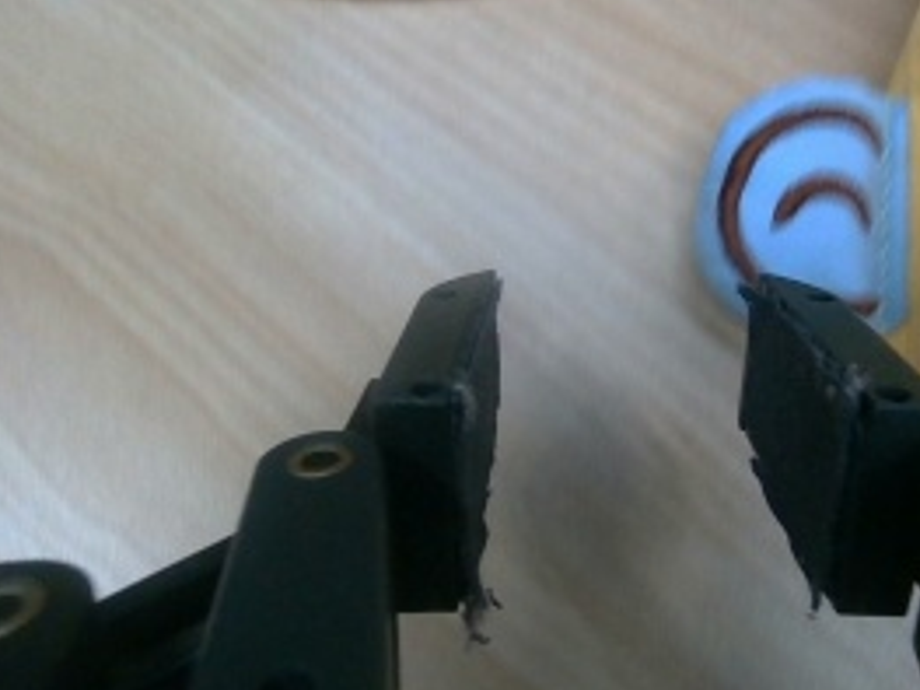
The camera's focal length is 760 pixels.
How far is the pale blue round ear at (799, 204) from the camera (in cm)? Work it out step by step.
Actual size ≈ 3.4 cm
Opposite edges: (697, 204), (907, 204)
Apparent size = 907 - 697 = 210 px
Depth = focal length * actual size / apparent size = 760 * 3.4 / 210 = 12.3 cm
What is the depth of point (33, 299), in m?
0.126
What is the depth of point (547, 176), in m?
0.144
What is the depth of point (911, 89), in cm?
12.7
